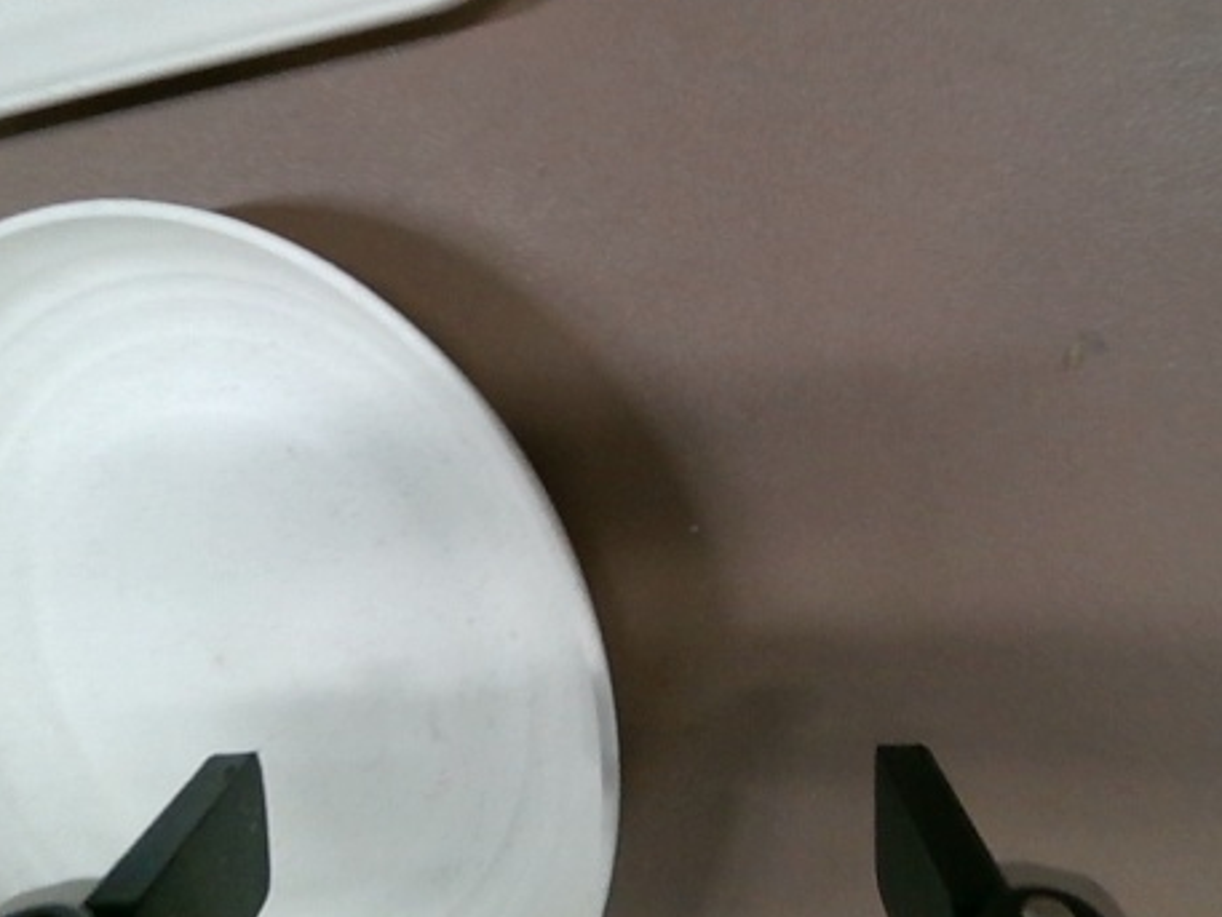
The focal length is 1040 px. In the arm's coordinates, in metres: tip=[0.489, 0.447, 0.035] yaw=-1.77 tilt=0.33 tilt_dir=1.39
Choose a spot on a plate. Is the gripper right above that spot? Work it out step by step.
Plate: pixel (148, 506)
Where the gripper would land: (605, 728)
Offset right in the picture ≈ -0.108 m
Offset up in the picture ≈ 0.029 m
Picture right, in the arm's axes = (cos(yaw), sin(yaw)) = (cos(-1.77), sin(-1.77)) = (-0.198, -0.980)
Picture up, in the arm's axes = (-sin(yaw), cos(yaw)) = (0.980, -0.198)
Move = offset right × picture right + offset up × picture up = -0.108 × (-0.198, -0.980) + 0.029 × (0.980, -0.198) = (0.050, 0.100) m
Goal = tip + move = (0.489, 0.447) + (0.050, 0.100) = (0.539, 0.547) m
Length of the move = √(0.050² + 0.100²) = 0.112 m
Lined up (within 0.02 m)? 0.112 ≥ 0.02, so no
